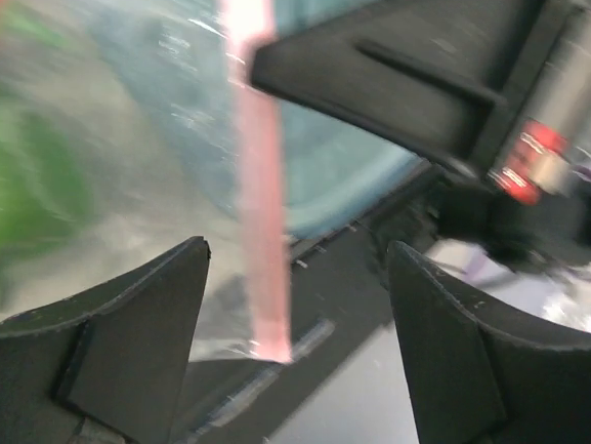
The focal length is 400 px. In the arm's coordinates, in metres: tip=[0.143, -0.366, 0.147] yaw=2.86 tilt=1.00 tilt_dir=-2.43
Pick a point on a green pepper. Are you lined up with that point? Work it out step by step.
Green pepper: at (38, 193)
Spot straight below the gripper: (169, 211)
Error right in the picture ≈ -0.069 m
Error up in the picture ≈ 0.014 m
Picture right, in the arm's axes = (cos(yaw), sin(yaw)) = (cos(2.86), sin(2.86)) = (-0.961, 0.278)
Picture up, in the arm's axes = (-sin(yaw), cos(yaw)) = (-0.278, -0.961)
Move = error right * picture right + error up * picture up = -0.069 * (-0.961, 0.278) + 0.014 * (-0.278, -0.961) = (0.062, -0.033) m
Target = tip + move = (0.143, -0.366) + (0.062, -0.033) = (0.205, -0.399) m
Distance to move = sqrt(0.062^2 + (-0.033)^2) = 0.070 m
Lined up (within 0.02 m)? 0.070 >= 0.02, so no
